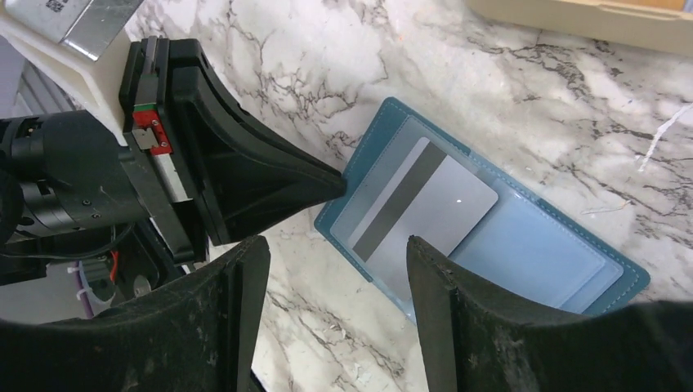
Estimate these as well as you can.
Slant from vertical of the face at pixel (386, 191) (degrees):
90
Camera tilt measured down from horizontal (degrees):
60
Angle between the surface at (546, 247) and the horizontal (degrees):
3
